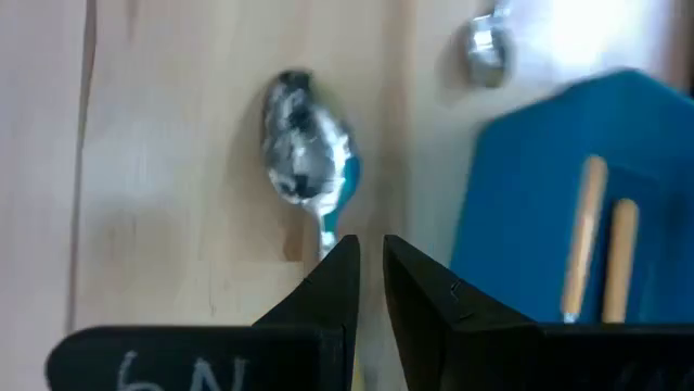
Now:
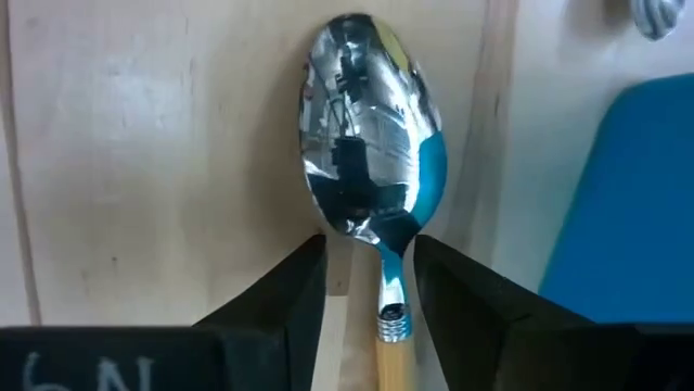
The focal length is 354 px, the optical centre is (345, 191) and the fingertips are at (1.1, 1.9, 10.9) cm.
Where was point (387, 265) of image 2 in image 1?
[327, 224]
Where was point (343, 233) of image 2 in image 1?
[295, 207]
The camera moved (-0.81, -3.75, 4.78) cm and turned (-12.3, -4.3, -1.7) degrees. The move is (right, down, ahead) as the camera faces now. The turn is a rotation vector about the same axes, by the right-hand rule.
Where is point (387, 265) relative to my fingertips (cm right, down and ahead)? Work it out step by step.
In image 1: (327, 224)
Lens distortion: small
Without the rotation = (327, 224) rotated by (12.3, 4.3, 1.7) degrees = (354, 148)
Disparity in y = 148 - 265 = -117 px
Pixels from centre = 148 - 191 = -43 px
Depth = (focal length * move down - pixels from centre * move ahead) / disparity = (354 * (-3.75) - (-43) * 4.78) / (-117) = (-1327.5 - (-205.54)) / (-117) = -1121.96 / (-117) = 9.6 cm
Right of the camera = (x - centre x) * depth / focal length = (387 - 345) * 9.6 / 354 = 1.1 cm
Down from the camera = (y - centre y) * depth / focal length = (265 - 191) * 9.6 / 354 = 2.0 cm
Offset = (right, down, depth) - fingertips = (1.1, 2.0, 9.6) - (1.1, 1.9, 10.9) = (0.0, 0.1, -1.3) cm
Would closing now pinch that exact spot? yes
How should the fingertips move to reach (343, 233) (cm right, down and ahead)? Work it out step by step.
In image 1: (295, 207)
Lens distortion: small
Without the rotation = (295, 207) rotated by (12.3, 4.3, 1.7) degrees = (322, 129)
Disparity in y = 129 - 233 = -104 px
Pixels from centre = 129 - 191 = -62 px
Depth = (focal length * move down - pixels from centre * move ahead) / disparity = (354 * (-3.75) - (-62) * 4.78) / (-104) = (-1327.5 - (-296.36)) / (-104) = -1031.14 / (-104) = 9.9 cm
Right of the camera = (x - centre x) * depth / focal length = (343 - 345) * 9.9 / 354 = -0.1 cm
Down from the camera = (y - centre y) * depth / focal length = (233 - 191) * 9.9 / 354 = 1.2 cm
Offset = (right, down, depth) - fingertips = (-0.1, 1.2, 9.9) - (1.1, 1.9, 10.9) = (-1.2, -0.7, -1.0) cm
Would closing now pinch that exact spot? yes
